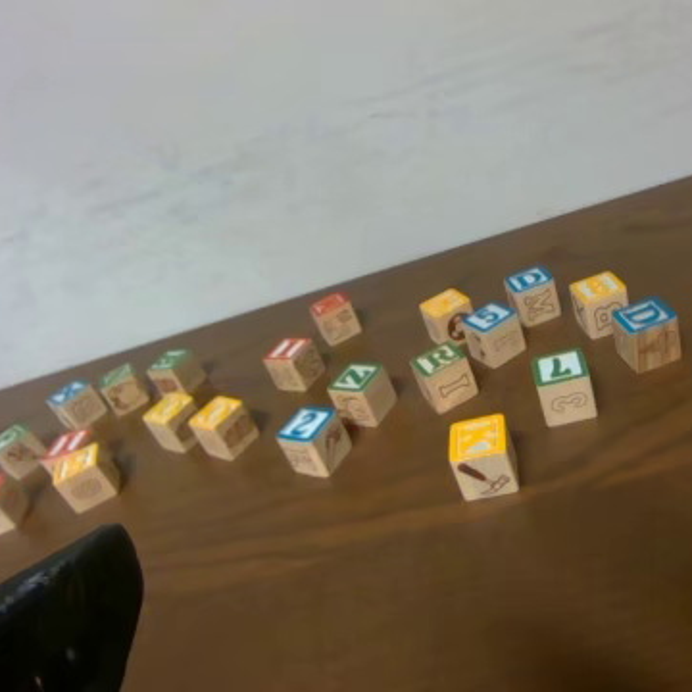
**Tell me the along-axis distance from the gripper's tips to the blue-lettered wooden cube located at 646,320. (in millimetres)**
273 mm

**For the blue-lettered wooden cube located at 646,320, what's the left/right correction for the gripper, in millimetres?**
right: 122 mm

